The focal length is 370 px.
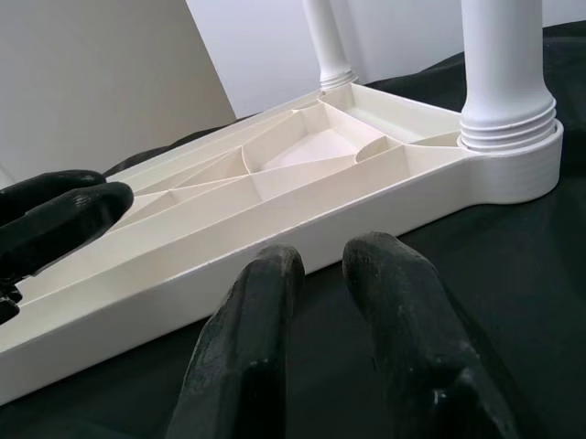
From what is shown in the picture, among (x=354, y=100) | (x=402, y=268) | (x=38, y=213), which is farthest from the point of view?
(x=354, y=100)

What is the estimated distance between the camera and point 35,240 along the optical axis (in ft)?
0.554

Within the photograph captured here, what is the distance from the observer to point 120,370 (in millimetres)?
208

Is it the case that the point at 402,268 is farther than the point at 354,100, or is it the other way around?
the point at 354,100

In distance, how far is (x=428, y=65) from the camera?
0.523m

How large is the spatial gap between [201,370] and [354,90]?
0.454 metres

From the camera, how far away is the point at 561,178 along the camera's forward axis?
8.52 inches

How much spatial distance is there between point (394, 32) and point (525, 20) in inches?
15.26

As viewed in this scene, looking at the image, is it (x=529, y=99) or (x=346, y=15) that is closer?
(x=529, y=99)

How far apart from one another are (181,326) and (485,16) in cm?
22.5

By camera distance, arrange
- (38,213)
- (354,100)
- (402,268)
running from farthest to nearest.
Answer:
(354,100) > (38,213) > (402,268)

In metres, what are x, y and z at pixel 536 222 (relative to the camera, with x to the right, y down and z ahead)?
(0.126, 0.005, 0.192)

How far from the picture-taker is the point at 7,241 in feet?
0.547

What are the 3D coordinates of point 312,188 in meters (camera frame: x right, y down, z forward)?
(0.011, -0.015, 0.224)

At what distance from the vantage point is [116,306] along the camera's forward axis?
19.9 cm

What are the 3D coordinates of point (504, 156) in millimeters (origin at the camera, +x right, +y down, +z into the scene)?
(109, -30, 192)

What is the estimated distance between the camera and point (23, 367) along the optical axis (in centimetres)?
20.7

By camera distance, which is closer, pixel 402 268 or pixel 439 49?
pixel 402 268

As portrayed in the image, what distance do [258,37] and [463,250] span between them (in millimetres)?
549

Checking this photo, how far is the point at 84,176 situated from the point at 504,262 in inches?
9.14

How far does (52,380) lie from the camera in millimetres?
217

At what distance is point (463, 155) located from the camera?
20.6 cm

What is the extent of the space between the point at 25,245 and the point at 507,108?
241mm
